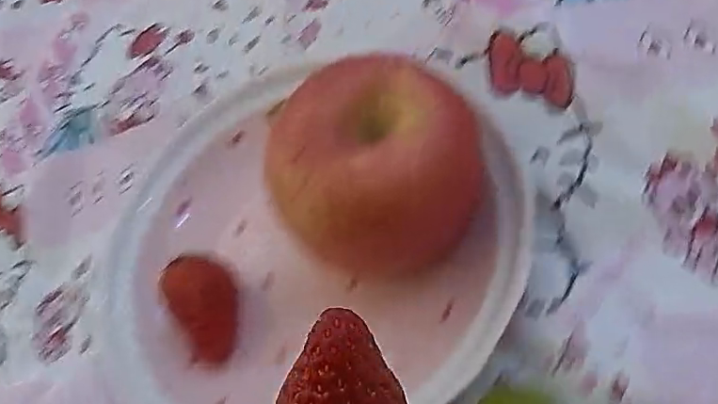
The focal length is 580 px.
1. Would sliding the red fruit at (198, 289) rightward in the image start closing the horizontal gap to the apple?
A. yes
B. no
A
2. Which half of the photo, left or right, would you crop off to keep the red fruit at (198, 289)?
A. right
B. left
A
